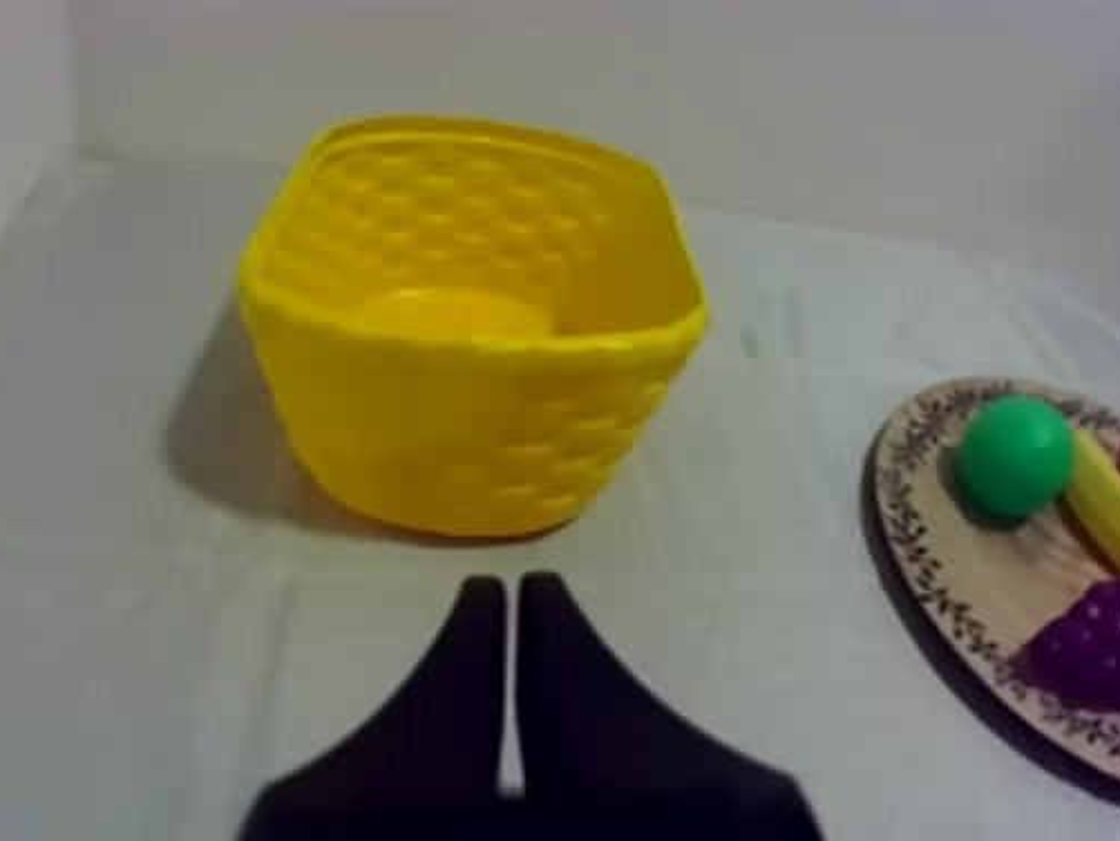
Input: If a hook dragged the cloth at pixel column 79, row 620 horizontally until it lined up with the picture's centre, would it move right or left?
Output: right
Input: Splitting the image down the middle and listing items per half, on which half's list, right or left, does the cloth at pixel column 79, row 620 appear?
Output: left
